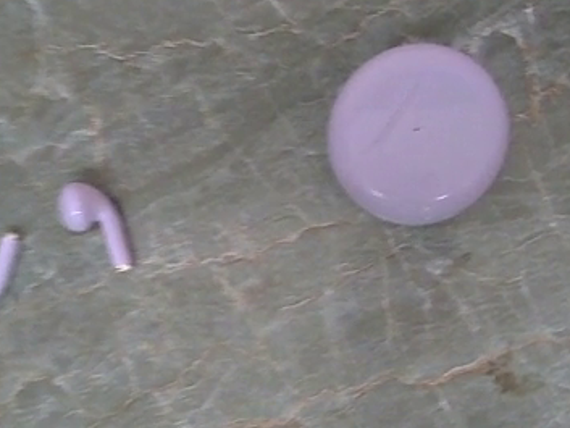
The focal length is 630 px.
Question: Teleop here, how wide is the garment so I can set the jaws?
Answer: no garment in this image

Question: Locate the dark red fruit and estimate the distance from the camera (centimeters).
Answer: no dark red fruit in this image

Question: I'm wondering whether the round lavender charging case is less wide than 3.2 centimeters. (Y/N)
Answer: N

